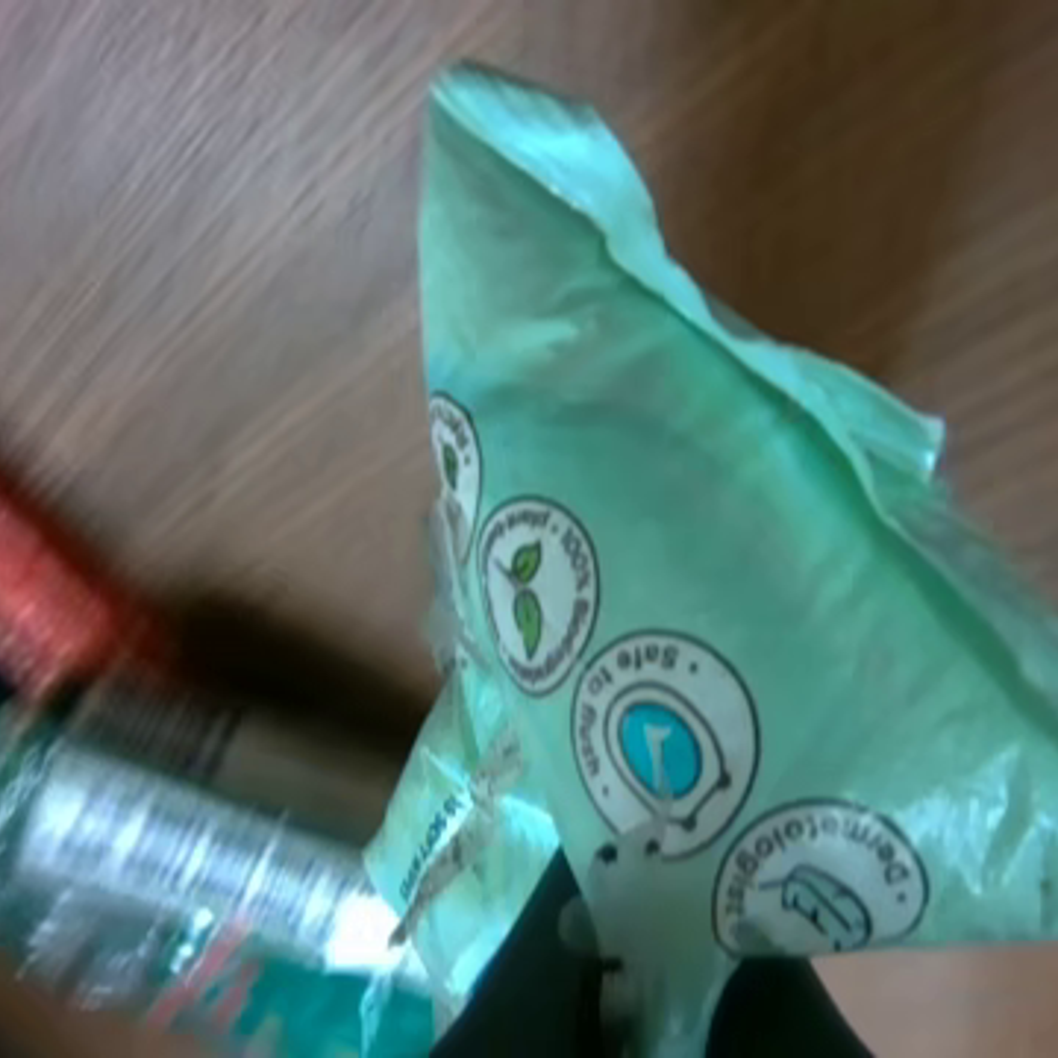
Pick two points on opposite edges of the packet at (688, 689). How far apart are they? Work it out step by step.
Actual size ≈ 3.9 cm
Edge pixels: (544, 805), (942, 488)
Size in the image = √((942 − 544)² + (805 − 488)²) = 509 px
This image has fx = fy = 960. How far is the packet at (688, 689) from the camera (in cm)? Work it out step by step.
Depth = focal length × actual size / size in the image = 960 × 3.9 / 509 = 7.4 cm
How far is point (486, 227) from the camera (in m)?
0.08
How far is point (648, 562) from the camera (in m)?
0.07
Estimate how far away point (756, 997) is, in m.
0.06
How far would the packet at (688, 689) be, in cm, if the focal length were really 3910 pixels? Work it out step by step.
Depth = focal length × actual size / size in the image = 3910 × 3.9 / 509 = 30.0 cm
